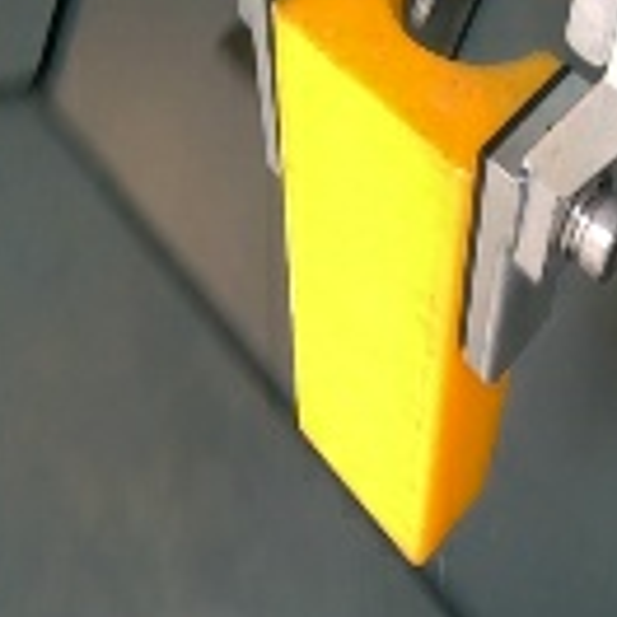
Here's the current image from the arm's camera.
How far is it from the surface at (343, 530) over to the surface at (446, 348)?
290 mm.
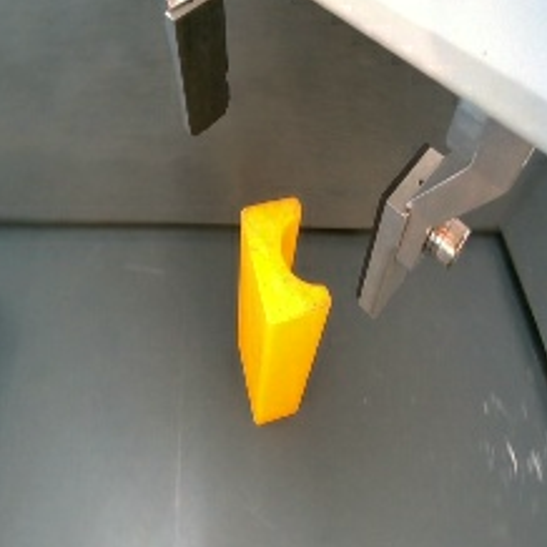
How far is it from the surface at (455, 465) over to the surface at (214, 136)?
228 mm.
